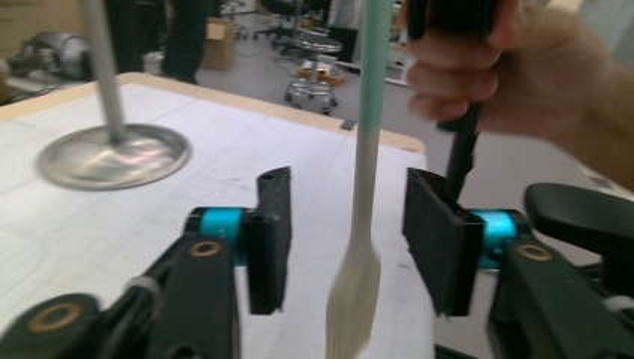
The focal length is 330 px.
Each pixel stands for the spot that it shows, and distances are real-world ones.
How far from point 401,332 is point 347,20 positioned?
3721mm

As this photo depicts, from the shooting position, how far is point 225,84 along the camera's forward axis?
100.21 inches

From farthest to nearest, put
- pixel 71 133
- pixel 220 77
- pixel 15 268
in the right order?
pixel 220 77, pixel 71 133, pixel 15 268

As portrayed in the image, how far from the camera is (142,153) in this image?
360 millimetres

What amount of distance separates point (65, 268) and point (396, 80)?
3.46 m

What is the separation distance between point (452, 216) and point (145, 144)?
0.38 meters

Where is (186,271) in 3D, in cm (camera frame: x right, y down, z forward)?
(-2.5, 1.8, 6.2)

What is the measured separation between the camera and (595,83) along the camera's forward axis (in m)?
0.18

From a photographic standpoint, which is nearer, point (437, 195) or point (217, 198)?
point (437, 195)

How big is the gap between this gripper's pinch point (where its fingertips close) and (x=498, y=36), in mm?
102

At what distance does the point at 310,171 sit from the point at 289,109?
23.6 cm

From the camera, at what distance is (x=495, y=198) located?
5.433 feet

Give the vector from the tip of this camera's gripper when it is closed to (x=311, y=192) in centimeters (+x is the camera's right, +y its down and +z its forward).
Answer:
(-1.6, 0.6, 24.0)

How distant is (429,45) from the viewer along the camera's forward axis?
0.16 metres

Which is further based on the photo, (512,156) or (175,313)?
(512,156)

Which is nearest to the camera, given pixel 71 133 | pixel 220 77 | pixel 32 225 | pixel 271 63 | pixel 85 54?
pixel 32 225

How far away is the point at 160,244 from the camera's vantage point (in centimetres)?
26.1

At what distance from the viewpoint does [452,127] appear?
0.19 metres

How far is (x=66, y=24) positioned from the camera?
2486mm

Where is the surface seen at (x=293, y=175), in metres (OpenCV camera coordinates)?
(-0.027, -0.004, 0.377)

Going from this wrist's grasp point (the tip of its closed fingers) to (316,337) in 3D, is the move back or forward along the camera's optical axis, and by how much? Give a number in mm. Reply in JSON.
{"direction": "forward", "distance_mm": 100}

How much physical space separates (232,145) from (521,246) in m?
0.38

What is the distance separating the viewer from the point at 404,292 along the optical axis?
0.26 metres

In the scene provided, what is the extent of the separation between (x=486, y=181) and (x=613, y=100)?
179.2 cm

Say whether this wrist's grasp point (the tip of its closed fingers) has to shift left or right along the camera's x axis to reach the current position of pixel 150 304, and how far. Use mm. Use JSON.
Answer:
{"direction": "left", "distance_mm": 42}

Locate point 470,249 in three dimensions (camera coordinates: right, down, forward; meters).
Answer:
(0.035, 0.016, 0.073)

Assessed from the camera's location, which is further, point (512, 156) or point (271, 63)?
point (271, 63)
